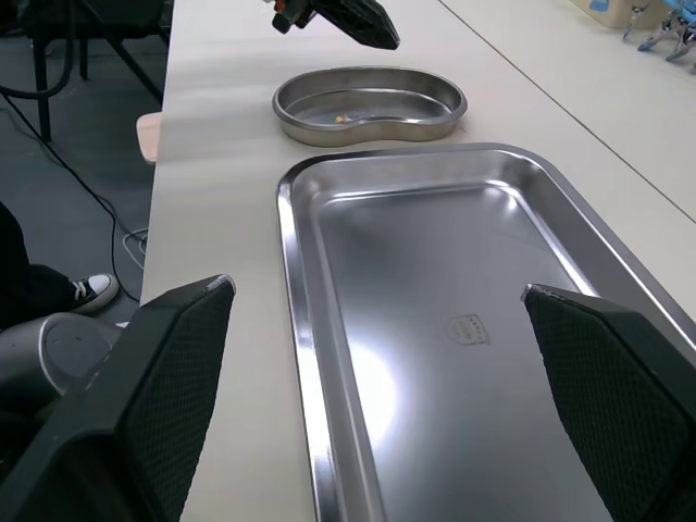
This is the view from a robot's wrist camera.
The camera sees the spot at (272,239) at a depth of 291 mm.
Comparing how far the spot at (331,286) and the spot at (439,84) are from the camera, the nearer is the spot at (331,286).
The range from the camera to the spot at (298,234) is 257 mm.
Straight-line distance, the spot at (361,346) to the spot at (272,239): 103 mm.
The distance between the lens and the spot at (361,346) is 234 mm.
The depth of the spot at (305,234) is 273 mm.
